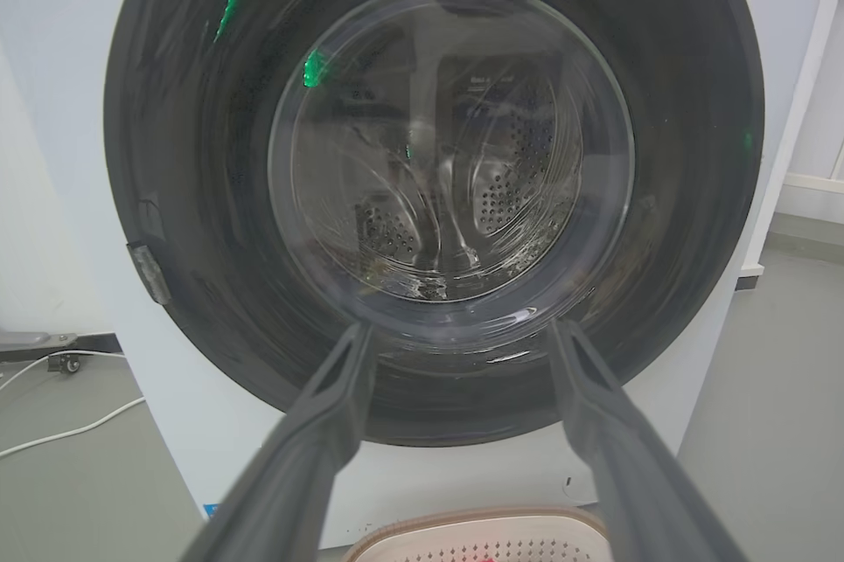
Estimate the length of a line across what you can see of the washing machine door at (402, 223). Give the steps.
Physical size ≈ 48.8 cm
Opposite edges: (122, 223), (743, 223)
Size in pixels = 743 - 122 = 621 px
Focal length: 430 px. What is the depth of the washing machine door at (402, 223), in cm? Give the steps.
Depth = focal length * physical size / size in pixels = 430 * 48.8 / 621 = 33.8 cm
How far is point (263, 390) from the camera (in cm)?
37.7
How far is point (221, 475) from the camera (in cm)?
45.7
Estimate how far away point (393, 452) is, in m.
0.483
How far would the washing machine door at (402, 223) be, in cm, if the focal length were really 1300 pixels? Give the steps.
Depth = focal length * physical size / size in pixels = 1300 * 48.8 / 621 = 102.2 cm
